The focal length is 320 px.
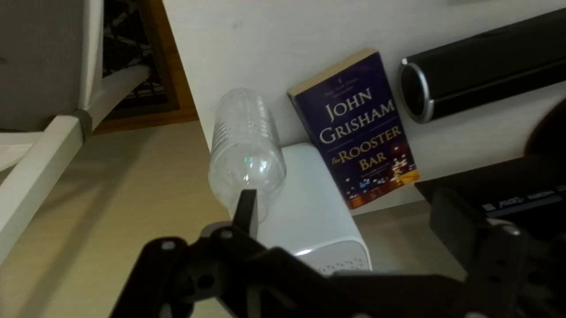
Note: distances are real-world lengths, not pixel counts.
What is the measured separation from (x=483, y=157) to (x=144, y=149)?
2.619 feet

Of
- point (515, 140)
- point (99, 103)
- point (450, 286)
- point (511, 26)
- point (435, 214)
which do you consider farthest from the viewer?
point (99, 103)

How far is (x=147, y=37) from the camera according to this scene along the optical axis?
92.3cm

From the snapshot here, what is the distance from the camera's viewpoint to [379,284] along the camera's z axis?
0.302 feet

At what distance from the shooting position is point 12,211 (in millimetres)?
377

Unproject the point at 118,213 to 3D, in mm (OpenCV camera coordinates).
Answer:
(-337, 106, 655)

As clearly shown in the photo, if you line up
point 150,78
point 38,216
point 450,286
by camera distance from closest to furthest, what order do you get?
point 450,286 → point 38,216 → point 150,78

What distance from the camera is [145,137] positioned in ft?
3.174

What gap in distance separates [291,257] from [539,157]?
49.4 cm

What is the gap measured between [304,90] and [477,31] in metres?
0.216

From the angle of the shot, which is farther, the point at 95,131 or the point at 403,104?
the point at 95,131

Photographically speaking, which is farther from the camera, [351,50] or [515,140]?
[515,140]

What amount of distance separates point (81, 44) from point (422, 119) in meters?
0.481

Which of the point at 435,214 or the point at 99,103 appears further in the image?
the point at 99,103

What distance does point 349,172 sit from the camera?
1.388 feet

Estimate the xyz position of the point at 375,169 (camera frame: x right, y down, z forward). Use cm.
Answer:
(11.8, 1.1, 42.6)

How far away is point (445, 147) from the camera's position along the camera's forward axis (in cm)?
45.7

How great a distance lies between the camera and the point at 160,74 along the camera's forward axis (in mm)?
972

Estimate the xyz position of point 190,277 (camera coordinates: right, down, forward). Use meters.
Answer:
(-0.032, 0.040, 0.110)

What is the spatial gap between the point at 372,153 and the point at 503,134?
0.205 meters

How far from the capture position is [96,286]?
1.638 ft

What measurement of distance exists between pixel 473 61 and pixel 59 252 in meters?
0.694

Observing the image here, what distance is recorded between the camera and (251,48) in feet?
1.165
